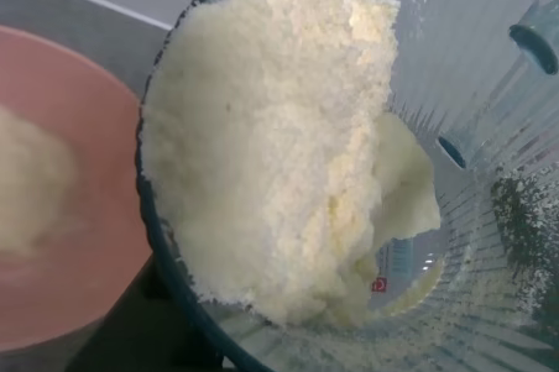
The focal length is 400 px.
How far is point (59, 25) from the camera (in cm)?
27.6
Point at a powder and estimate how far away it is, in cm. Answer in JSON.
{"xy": [10, 163], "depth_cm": 21.4}
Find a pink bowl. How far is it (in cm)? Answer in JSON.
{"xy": [21, 302], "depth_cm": 18.3}
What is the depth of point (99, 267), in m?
0.205
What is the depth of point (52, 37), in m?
0.269
